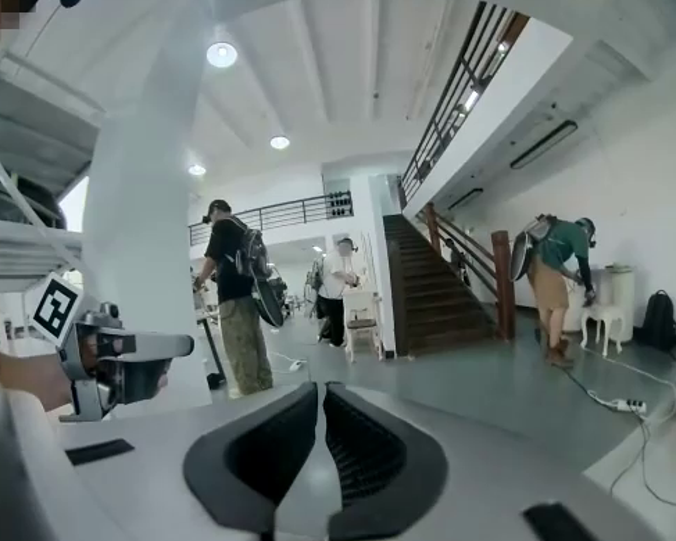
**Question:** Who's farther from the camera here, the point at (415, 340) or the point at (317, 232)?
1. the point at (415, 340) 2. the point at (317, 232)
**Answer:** 2. the point at (317, 232)

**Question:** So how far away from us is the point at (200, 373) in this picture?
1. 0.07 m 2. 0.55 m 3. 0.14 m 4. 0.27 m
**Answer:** 2. 0.55 m

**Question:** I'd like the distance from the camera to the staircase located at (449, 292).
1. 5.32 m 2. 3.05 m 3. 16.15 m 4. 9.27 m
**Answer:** 2. 3.05 m

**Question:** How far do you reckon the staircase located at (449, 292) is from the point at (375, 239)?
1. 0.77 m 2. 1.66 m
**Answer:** 2. 1.66 m

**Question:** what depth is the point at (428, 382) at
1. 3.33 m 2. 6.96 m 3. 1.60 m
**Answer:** 3. 1.60 m

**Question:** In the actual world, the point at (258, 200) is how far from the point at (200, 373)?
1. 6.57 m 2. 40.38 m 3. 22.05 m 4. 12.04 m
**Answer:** 1. 6.57 m

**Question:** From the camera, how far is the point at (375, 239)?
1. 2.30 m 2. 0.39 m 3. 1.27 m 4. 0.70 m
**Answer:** 1. 2.30 m

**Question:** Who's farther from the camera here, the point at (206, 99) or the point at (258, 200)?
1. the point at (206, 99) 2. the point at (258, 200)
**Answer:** 2. the point at (258, 200)

